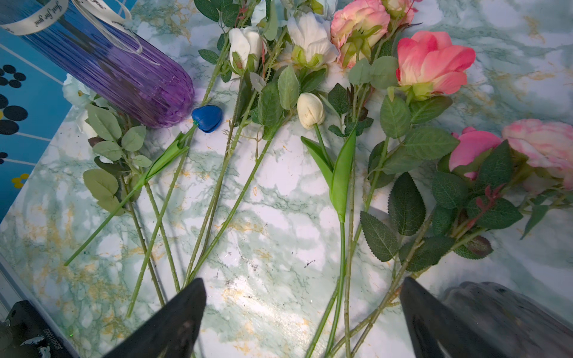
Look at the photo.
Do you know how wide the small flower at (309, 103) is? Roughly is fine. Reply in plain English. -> The true width of the small flower at (309, 103) is 34 mm.
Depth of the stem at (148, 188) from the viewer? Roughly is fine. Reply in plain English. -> Along the camera's viewing axis, the stem at (148, 188) is 296 mm out.
